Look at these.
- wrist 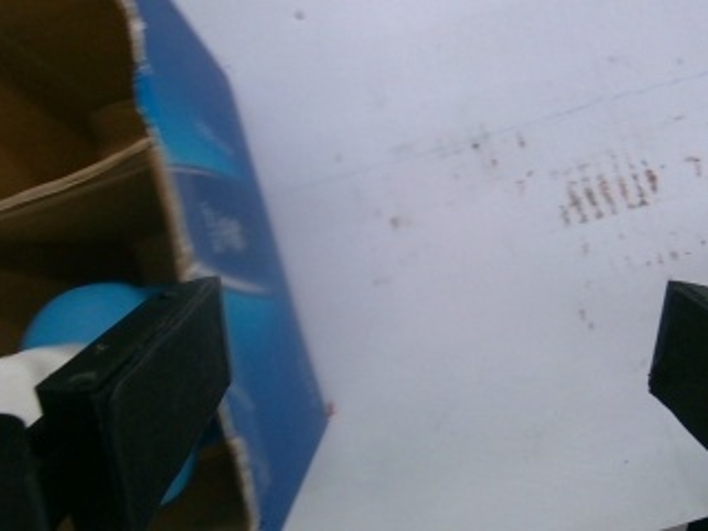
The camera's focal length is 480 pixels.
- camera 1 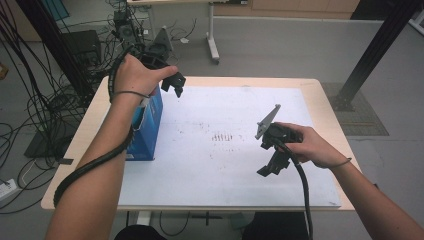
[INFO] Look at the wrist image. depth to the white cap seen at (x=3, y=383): 13.3 centimetres
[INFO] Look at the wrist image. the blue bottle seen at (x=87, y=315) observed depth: 17.5 centimetres
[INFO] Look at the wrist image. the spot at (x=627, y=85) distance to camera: 31.8 centimetres
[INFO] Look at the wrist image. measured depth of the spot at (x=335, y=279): 33.0 centimetres
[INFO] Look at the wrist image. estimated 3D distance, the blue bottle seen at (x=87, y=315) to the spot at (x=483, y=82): 27.5 centimetres
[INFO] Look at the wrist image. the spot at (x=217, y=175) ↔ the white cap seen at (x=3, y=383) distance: 12.7 centimetres
